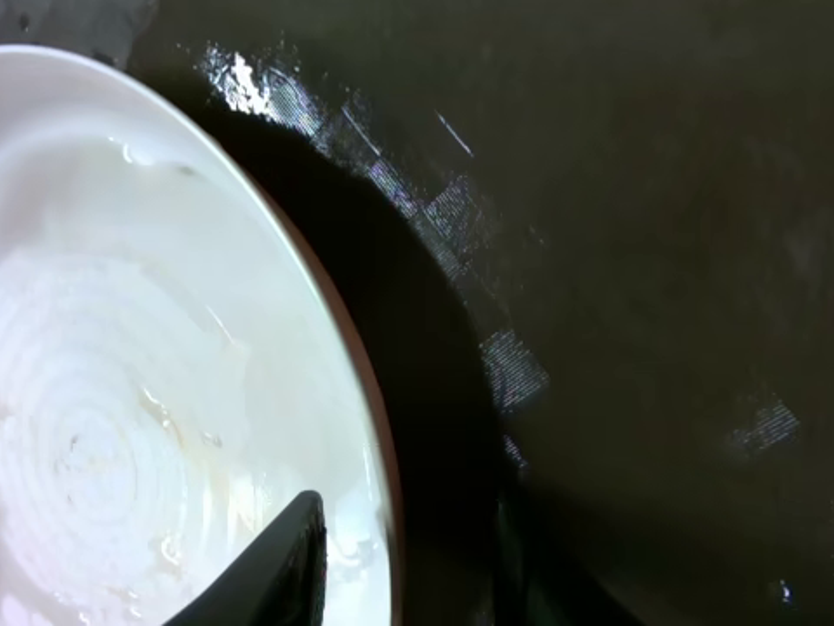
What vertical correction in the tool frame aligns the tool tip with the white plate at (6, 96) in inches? Up by 2.5 inches.
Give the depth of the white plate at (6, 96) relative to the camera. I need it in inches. Approx. 4.8 inches.
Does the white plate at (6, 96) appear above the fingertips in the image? Yes.
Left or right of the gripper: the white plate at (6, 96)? Left.
